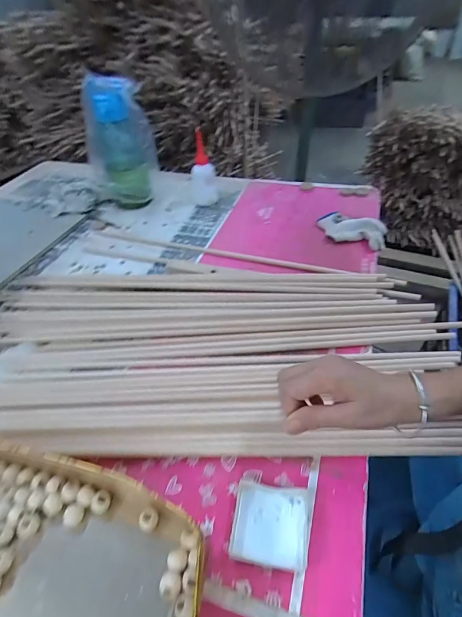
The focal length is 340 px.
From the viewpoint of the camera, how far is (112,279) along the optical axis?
2.197 ft

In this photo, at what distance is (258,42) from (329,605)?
7.219ft

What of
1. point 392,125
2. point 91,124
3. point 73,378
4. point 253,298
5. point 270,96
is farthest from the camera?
point 270,96

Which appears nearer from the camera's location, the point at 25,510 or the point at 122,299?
the point at 25,510

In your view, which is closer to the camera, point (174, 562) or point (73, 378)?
point (174, 562)

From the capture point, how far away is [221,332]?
554 millimetres

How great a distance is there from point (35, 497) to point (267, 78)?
2347 mm

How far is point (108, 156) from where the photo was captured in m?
0.850

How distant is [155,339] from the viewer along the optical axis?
21.81 inches

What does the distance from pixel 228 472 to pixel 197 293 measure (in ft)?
1.014

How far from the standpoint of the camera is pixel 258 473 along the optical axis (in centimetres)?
40.1

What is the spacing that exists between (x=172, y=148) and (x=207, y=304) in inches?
42.22

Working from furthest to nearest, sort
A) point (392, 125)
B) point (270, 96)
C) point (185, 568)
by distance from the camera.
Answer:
point (270, 96), point (392, 125), point (185, 568)

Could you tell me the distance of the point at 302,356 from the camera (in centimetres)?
51.5

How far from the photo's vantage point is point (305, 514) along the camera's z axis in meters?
0.363

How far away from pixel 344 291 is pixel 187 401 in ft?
1.059

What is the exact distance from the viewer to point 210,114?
125.9cm

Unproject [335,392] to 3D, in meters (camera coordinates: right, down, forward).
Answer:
(0.101, 0.081, 0.330)

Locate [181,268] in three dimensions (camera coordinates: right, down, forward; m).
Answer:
(-0.097, -0.080, 0.678)

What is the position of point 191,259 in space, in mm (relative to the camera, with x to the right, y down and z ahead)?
(-84, -103, 720)

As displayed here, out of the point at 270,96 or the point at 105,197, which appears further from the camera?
the point at 270,96

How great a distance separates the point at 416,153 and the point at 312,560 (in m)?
1.514

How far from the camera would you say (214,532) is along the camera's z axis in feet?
1.185
